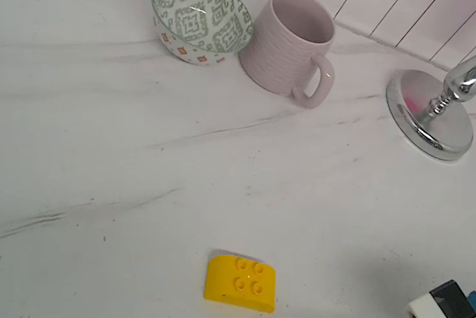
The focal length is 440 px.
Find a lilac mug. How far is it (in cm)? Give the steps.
Location: (276, 47)
Edges: (273, 92), (319, 3)
Apparent size = sqrt((319 - 273)^2 + (92 - 3)^2) = 100 px
Actual size ≈ 11.7 cm
Distance = focal length * actual size / apparent size = 440 * 11.7 / 100 = 51.5 cm
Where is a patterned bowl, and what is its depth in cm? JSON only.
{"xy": [203, 23], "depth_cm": 51.9}
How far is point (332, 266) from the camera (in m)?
0.439
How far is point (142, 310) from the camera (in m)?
0.335
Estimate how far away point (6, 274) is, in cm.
30.7
